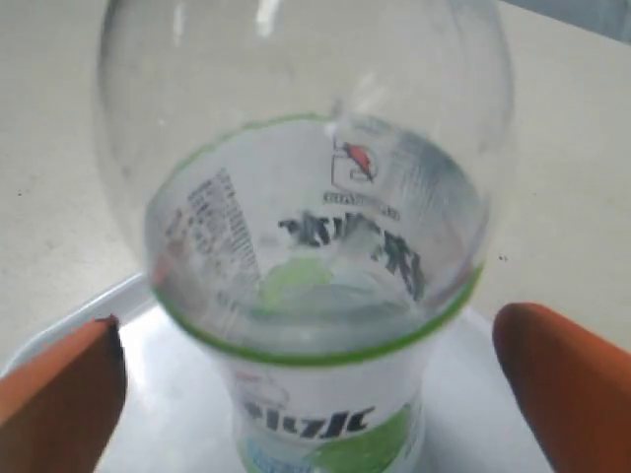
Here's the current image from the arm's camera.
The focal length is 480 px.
Q1. The gripper needs to line up with the tray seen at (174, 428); what side-to-side move does that take? Give it in centimeters. Use signs: + is left.
A1. 2.2

